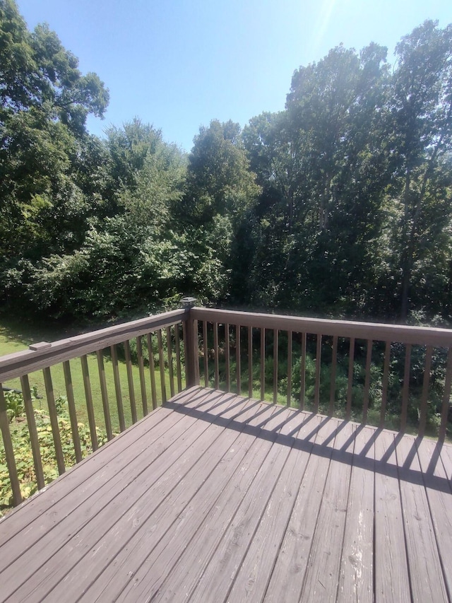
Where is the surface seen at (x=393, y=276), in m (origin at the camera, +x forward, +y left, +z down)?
(9.07, -5.38, -0.80)

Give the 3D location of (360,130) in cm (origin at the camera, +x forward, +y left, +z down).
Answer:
(917, -438, -557)

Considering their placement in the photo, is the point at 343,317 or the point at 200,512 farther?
the point at 343,317

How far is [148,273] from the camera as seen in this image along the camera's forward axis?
6996 mm

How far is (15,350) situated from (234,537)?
6253 millimetres

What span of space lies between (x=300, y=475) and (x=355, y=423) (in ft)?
2.63

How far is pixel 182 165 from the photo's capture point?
45.6 ft

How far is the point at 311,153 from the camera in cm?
1010

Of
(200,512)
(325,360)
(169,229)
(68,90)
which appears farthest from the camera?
(68,90)

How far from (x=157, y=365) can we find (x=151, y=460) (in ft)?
13.5

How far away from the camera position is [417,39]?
815cm

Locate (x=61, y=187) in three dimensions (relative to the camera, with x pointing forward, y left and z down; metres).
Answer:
(8.96, 5.25, -3.62)

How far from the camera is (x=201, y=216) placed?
11.9m

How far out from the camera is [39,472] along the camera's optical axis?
1.58 m

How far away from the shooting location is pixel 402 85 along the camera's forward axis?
8539mm

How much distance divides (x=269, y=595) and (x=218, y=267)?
24.9 feet

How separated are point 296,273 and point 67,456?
27.2ft

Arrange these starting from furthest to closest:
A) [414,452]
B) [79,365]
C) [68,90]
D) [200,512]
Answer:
[68,90] → [79,365] → [414,452] → [200,512]

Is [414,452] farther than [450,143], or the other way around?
[450,143]

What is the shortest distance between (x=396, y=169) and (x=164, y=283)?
26.9 feet

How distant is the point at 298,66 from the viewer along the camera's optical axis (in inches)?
369

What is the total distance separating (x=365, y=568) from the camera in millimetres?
1157

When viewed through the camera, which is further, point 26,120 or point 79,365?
point 26,120
